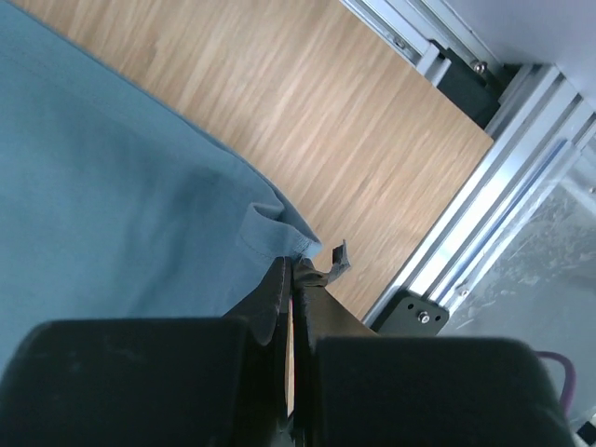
the surface at x=413, y=212 observed depth - 302 millimetres
the surface at x=553, y=226 depth - 351 millimetres
depth to the surface at x=25, y=78 - 187 millimetres
camera range to the surface at x=237, y=83 - 221 millimetres
lens-to-surface at x=160, y=257 distance - 247 millimetres
the surface at x=334, y=82 distance from lens - 238 millimetres
